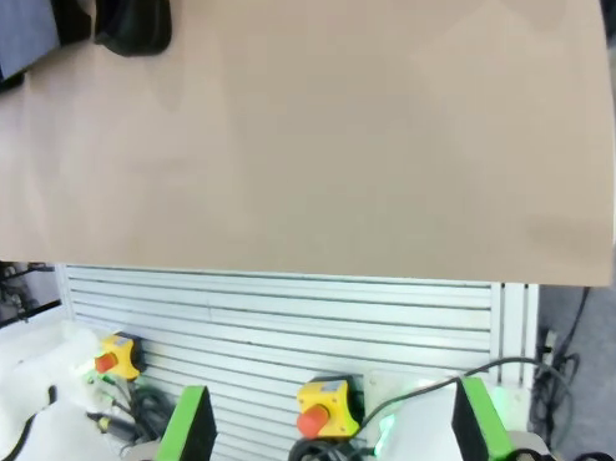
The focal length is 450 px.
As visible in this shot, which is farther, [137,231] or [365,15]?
[137,231]

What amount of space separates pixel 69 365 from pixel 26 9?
721mm

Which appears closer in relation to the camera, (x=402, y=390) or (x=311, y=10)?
(x=311, y=10)

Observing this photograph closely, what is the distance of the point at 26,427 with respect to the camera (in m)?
0.760

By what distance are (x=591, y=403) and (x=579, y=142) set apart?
1.178 meters

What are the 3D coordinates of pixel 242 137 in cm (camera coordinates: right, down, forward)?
(-7.5, -10.7, 50.9)

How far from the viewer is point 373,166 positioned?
44.2cm

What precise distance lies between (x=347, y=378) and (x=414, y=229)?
32.6 cm

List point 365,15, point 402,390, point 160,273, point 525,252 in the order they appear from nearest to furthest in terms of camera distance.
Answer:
point 525,252 → point 365,15 → point 402,390 → point 160,273

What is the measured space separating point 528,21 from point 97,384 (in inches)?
40.46

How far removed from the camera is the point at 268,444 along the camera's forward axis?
78.5 centimetres

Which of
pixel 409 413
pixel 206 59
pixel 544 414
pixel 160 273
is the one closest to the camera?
pixel 206 59

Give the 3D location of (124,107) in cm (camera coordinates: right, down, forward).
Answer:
(-26.1, -17.7, 59.5)

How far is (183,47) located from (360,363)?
19.84 inches

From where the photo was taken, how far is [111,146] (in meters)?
0.622

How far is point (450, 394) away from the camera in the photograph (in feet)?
1.837

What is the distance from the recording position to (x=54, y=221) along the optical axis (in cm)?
74.0

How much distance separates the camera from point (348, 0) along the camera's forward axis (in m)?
0.418

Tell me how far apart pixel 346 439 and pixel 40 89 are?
80.4cm

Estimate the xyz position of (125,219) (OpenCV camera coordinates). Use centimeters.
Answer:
(-27.1, -1.8, 63.7)

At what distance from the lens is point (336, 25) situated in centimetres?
43.0

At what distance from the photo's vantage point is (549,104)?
1.150 ft
